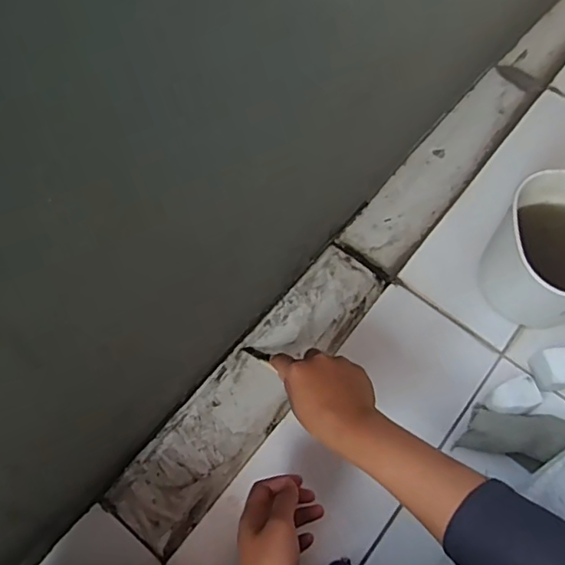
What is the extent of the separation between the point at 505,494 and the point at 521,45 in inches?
28.28

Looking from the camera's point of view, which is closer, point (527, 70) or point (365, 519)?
point (365, 519)

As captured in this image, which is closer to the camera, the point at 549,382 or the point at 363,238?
the point at 549,382

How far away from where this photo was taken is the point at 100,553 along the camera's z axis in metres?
0.519

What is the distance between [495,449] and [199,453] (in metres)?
0.303

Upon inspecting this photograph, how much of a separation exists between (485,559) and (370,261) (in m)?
0.384

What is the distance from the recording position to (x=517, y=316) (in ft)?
2.125

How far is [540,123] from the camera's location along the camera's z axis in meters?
0.794

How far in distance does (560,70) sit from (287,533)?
759 mm

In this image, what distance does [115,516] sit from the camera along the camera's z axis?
53.7 centimetres

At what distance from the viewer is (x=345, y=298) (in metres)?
0.661

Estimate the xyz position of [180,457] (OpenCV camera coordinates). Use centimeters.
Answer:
(-10.8, 18.6, 56.7)

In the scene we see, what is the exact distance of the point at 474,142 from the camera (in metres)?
0.773

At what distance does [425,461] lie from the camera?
421mm

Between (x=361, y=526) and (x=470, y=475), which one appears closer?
(x=470, y=475)

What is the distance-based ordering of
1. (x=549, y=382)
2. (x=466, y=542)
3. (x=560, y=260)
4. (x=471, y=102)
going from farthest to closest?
(x=471, y=102) → (x=560, y=260) → (x=549, y=382) → (x=466, y=542)

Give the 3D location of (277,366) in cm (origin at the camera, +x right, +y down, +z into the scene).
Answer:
(-0.6, 8.6, 55.0)

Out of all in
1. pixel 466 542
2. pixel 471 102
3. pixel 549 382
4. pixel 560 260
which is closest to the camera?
pixel 466 542

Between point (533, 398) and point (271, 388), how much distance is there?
27.1 cm

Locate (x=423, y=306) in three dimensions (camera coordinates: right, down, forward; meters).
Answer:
(0.163, 0.030, 0.645)

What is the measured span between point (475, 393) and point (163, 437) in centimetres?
34.1

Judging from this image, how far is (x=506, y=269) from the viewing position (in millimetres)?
663

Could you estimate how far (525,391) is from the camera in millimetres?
564
